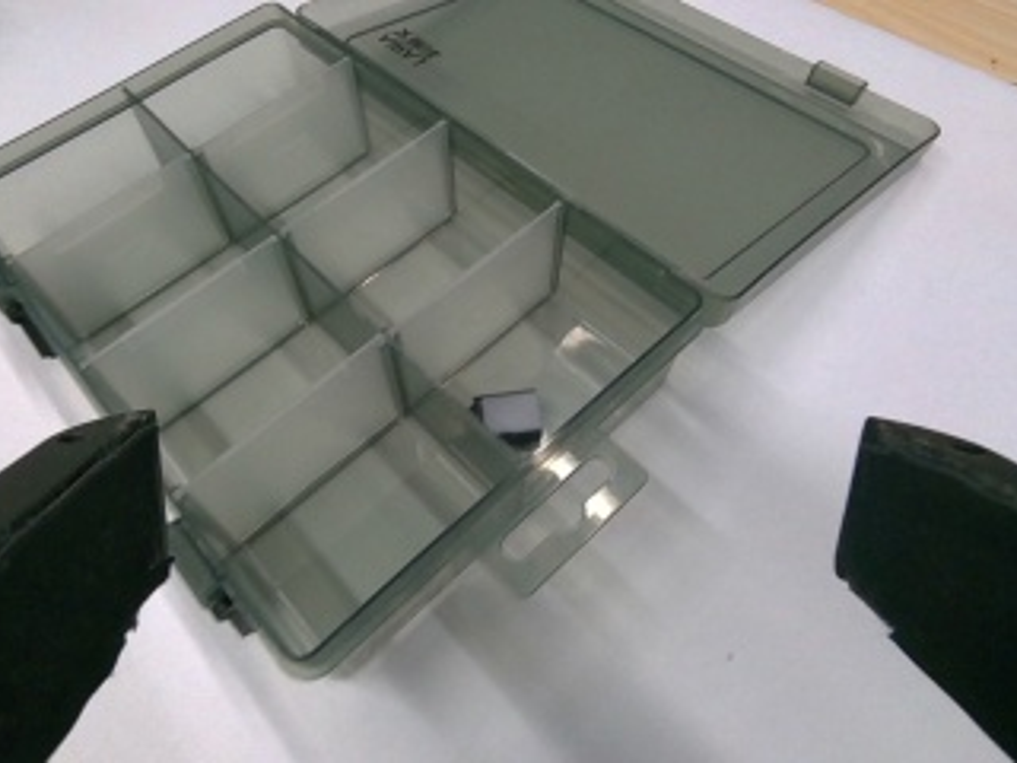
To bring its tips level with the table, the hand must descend 85 millimetres.
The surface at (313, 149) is 18 millimetres above the table.
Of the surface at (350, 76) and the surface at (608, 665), the surface at (350, 76) is higher.
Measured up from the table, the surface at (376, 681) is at 0 millimetres.
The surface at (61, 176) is 30 millimetres above the table.
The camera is 185 millimetres above the table.
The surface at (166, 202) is 32 millimetres above the table.
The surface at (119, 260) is 24 millimetres above the table.
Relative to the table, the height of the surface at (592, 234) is 33 millimetres.
